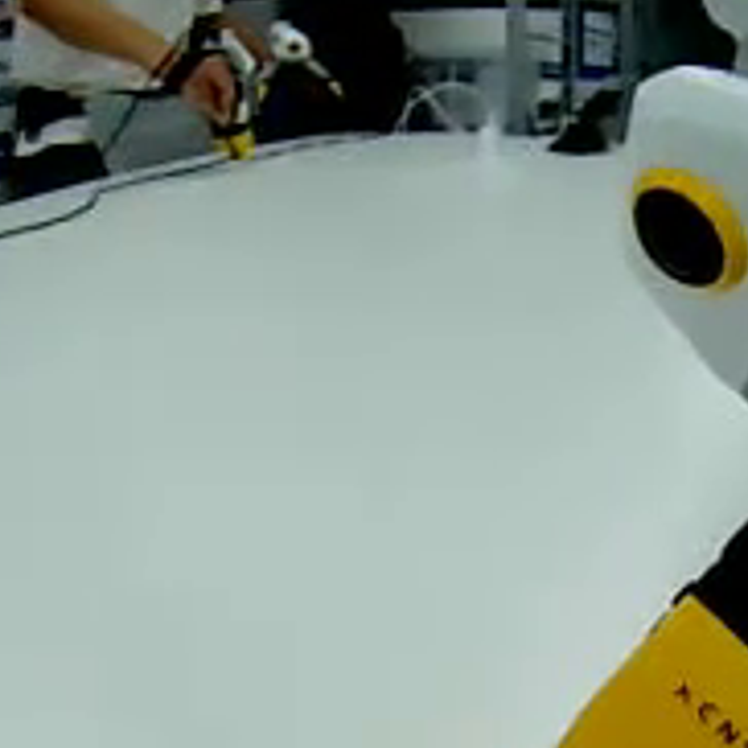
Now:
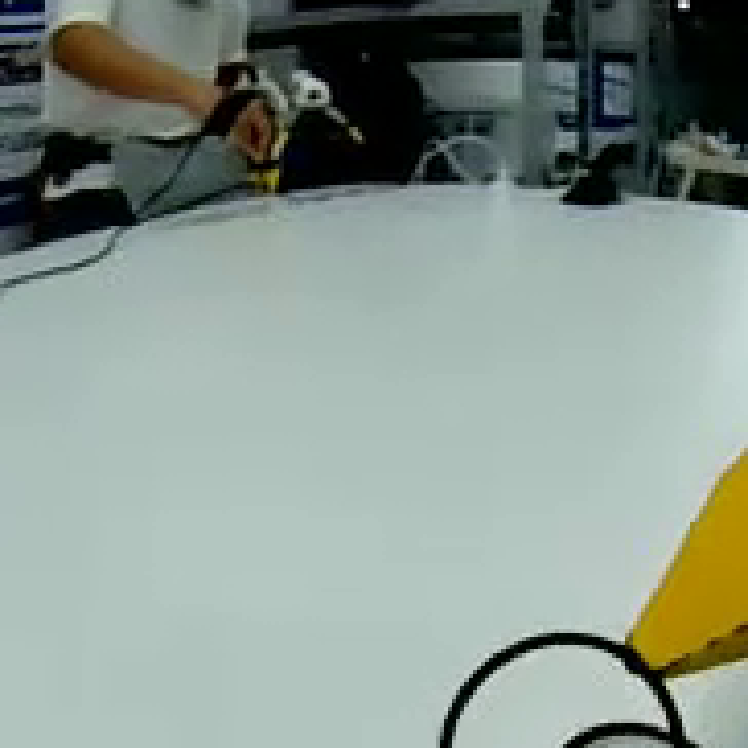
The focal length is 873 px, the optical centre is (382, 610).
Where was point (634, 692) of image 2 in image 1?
hidden
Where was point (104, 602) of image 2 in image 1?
[75, 604]
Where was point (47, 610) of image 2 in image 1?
[11, 615]
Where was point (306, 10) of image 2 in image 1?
out of view
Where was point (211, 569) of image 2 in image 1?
[192, 563]
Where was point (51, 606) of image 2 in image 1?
[16, 610]
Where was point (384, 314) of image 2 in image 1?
[371, 270]
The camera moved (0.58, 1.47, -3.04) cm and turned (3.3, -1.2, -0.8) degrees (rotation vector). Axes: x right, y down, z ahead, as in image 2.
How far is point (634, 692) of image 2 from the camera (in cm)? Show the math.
Match in image 1: hidden, so can't triangulate
Estimated depth ~ 23.9 cm
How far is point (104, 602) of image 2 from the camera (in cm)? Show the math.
Match in image 1: (75, 604)
Lens distortion: too large to triangulate
Estimated depth ~ 29.0 cm
